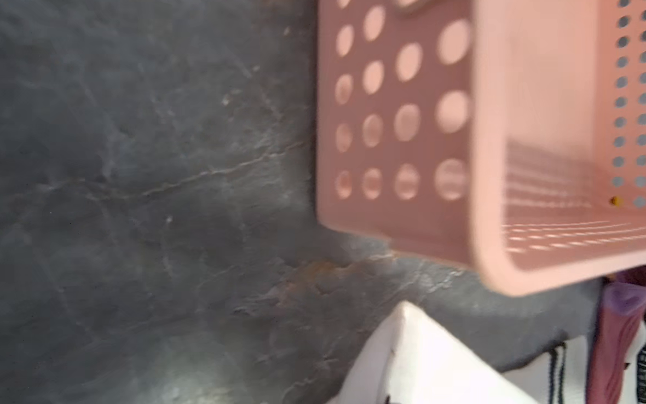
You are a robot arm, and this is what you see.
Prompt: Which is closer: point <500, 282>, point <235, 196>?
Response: I'd say point <500, 282>.

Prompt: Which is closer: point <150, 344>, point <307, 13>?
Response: I'd say point <150, 344>.

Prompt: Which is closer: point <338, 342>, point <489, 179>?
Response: I'd say point <489, 179>.

